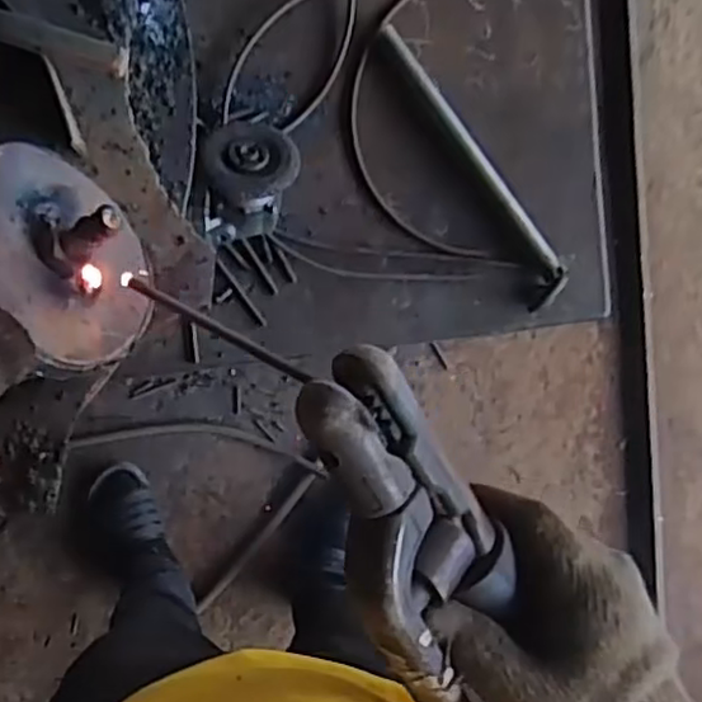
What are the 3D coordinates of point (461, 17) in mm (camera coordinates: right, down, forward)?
(86, -269, 731)

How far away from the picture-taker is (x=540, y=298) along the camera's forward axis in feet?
2.339

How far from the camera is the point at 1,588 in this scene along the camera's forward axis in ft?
3.808

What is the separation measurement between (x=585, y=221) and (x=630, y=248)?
0.573 metres

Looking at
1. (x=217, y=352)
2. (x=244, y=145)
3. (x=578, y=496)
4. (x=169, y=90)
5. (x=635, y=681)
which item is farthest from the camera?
(x=578, y=496)

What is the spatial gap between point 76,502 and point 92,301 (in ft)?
3.014

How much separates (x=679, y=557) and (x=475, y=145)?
0.863m

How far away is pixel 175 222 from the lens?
387 mm

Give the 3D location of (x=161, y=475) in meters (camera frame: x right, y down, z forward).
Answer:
(-0.287, 0.189, 1.190)

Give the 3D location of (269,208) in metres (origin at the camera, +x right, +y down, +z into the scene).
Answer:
(-0.066, -0.107, 0.652)

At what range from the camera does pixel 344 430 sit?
0.882 ft

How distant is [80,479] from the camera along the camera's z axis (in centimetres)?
117.2

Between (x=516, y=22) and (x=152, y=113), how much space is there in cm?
42.0

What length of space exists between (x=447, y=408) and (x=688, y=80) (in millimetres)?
591

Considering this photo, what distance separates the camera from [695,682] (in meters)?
1.302

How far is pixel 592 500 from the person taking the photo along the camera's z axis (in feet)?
4.180

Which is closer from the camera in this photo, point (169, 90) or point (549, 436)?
point (169, 90)

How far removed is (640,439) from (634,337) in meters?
0.154

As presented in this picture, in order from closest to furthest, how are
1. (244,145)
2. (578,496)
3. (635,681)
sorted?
(635,681) → (244,145) → (578,496)

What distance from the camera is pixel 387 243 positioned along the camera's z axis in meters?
0.725

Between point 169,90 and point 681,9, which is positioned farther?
point 681,9

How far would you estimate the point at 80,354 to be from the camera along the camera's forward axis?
0.327 meters

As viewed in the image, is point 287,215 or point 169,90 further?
point 287,215
